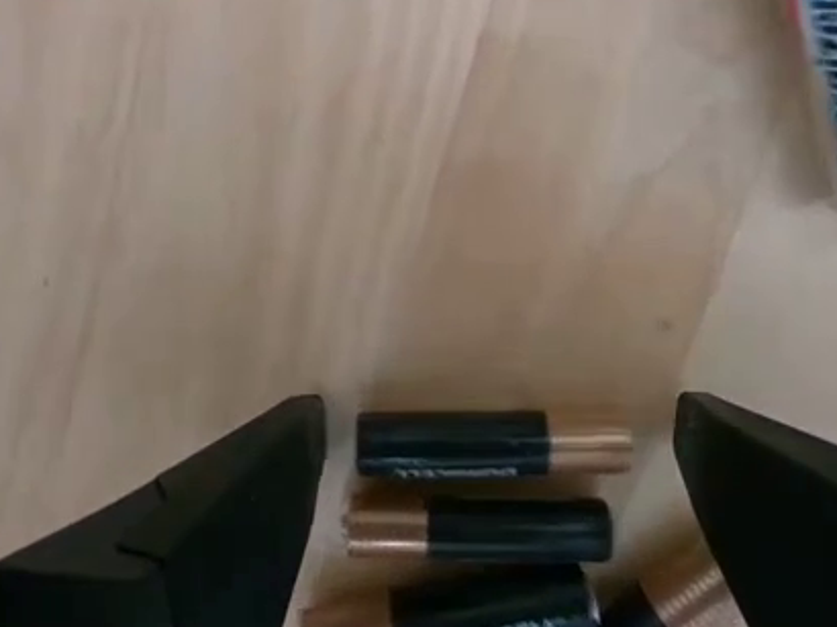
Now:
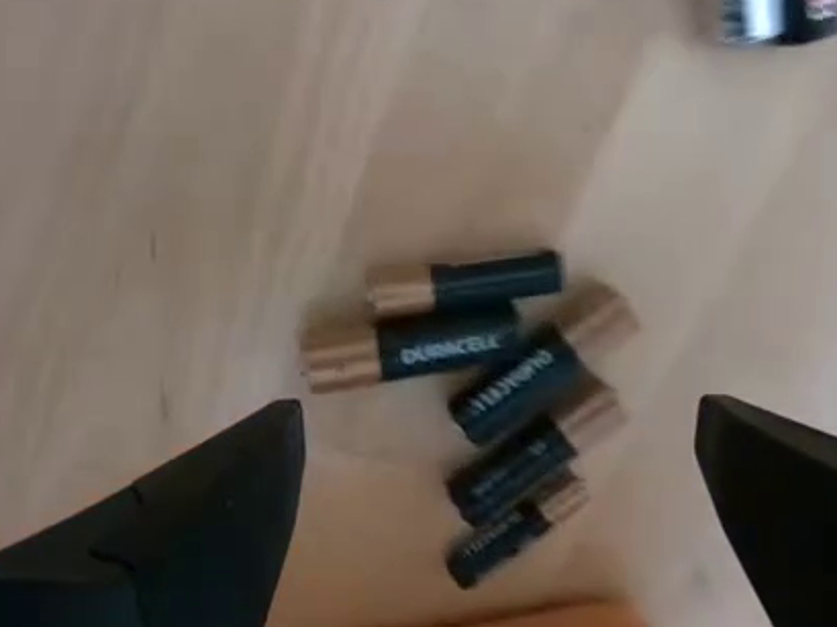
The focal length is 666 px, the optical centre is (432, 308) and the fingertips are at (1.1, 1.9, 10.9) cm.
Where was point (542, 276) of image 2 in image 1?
[588, 531]
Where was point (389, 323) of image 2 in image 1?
[407, 601]
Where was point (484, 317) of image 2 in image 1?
[537, 594]
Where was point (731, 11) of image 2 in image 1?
out of view
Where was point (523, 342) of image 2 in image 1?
[596, 621]
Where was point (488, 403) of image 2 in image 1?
out of view
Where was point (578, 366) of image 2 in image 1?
out of view
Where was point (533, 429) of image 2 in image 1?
out of view
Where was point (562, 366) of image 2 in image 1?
out of view
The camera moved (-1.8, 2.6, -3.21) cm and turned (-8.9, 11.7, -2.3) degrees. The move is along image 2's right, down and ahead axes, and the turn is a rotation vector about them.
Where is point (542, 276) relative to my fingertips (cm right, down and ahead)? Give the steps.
Match in image 1: (588, 531)
Lens distortion: small
With the camera's turn undone = (588, 531) rotated by (8.9, -11.7, 2.3) degrees = (439, 420)
Shift in y = 420 − 276 = 144 px
Pixels from centre = 420 − 308 = 112 px
Depth = (focal length × move down − pixels from centre × move ahead) ÷ shift = (666 × 2.6 − 112 × (-3.21)) ÷ 144 = (1731.6 − (-359.52)) ÷ 144 = 2091.12 ÷ 144 = 14.5 cm
Right of the camera = (x − centre x) × depth ÷ focal length = (542 − 432) × 14.5 ÷ 666 = 2.4 cm
Down from the camera = (y − centre y) × depth ÷ focal length = (276 − 308) × 14.5 ÷ 666 = -0.7 cm
From the fingertips = (right, down, depth) − fingertips = (2.4, -0.7, 14.5) − (1.1, 1.9, 10.9) = (1.3, -2.6, 3.6) cm
Is that point where the fingertips would close? no
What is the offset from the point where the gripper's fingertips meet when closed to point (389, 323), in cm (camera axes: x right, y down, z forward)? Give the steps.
Match in image 1: (407, 601)
Lens distortion: small
With the camera's turn undone = (407, 601) rotated by (8.9, -11.7, 2.3) degrees = (263, 487)
Shift in y = 487 − 323 = 164 px
Pixels from centre = 487 − 308 = 179 px
Depth = (focal length × move down − pixels from centre × move ahead) ÷ shift = (666 × 2.6 − 179 × (-3.21)) ÷ 164 = (1731.6 − (-574.59)) ÷ 164 = 2306.19 ÷ 164 = 14.1 cm
Right of the camera = (x − centre x) × depth ÷ focal length = (389 − 432) × 14.1 ÷ 666 = -0.9 cm
Down from the camera = (y − centre y) × depth ÷ focal length = (323 − 308) × 14.1 ÷ 666 = 0.3 cm
From the fingertips = (right, down, depth) − fingertips = (-0.9, 0.3, 14.1) − (1.1, 1.9, 10.9) = (-2.0, -1.6, 3.2) cm
Is that point where the fingertips would close? no
